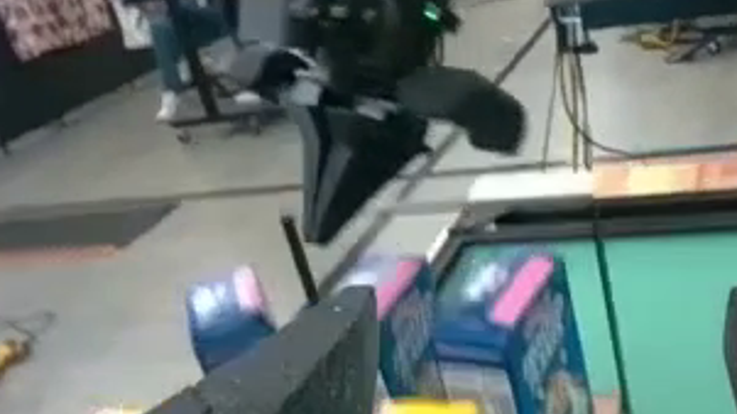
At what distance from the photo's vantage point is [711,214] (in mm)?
690

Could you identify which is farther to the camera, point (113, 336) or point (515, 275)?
point (113, 336)

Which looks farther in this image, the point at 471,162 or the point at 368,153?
the point at 471,162

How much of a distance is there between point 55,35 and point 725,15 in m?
5.388

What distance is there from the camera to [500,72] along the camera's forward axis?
4.382 metres

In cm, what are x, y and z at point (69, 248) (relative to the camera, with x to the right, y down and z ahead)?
(-130.9, 18.2, 375.5)

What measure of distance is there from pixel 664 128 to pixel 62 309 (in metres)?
2.456

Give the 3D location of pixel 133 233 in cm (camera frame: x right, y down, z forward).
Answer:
(-102.0, 11.6, 369.1)

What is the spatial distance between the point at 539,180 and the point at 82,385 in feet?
6.771

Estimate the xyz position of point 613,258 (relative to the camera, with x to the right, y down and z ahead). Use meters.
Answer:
(0.218, 0.046, 0.684)

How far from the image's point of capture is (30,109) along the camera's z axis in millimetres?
5635

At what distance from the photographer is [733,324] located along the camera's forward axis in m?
0.099

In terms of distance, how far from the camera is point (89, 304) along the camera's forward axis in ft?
10.261

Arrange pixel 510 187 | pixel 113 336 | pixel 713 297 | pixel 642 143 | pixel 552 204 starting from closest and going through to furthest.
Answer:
1. pixel 713 297
2. pixel 552 204
3. pixel 510 187
4. pixel 113 336
5. pixel 642 143

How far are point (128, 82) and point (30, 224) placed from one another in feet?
7.272

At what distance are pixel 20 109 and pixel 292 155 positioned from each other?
241.3cm

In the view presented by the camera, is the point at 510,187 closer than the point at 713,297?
No

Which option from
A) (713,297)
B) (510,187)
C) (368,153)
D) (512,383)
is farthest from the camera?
(510,187)

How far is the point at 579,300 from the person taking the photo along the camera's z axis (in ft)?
2.105

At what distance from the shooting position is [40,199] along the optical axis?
14.943ft

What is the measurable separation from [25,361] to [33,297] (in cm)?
53.4

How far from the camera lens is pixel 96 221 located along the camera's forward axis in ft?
13.014

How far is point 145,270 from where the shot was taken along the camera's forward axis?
327.1 cm
